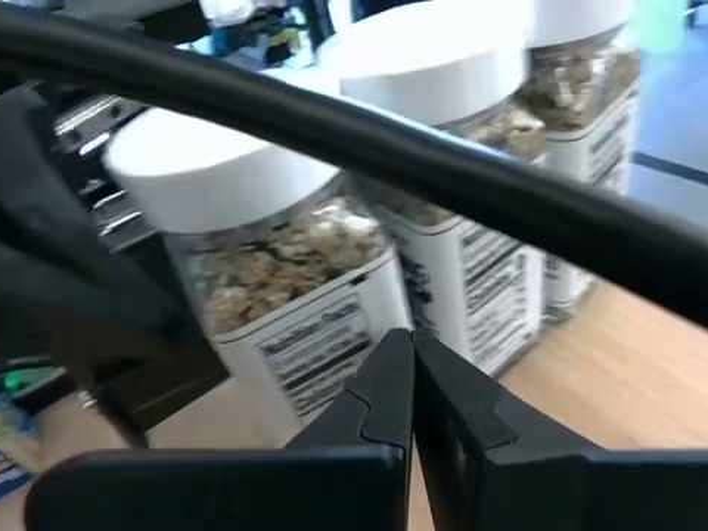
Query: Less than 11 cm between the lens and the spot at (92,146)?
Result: No.
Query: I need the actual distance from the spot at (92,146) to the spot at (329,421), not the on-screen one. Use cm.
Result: 16.5 cm.
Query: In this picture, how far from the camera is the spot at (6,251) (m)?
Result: 0.116 m.
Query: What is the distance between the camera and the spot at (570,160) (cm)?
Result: 11.9 cm.
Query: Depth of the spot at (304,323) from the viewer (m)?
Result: 0.098 m.
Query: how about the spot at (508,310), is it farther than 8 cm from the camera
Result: Yes.
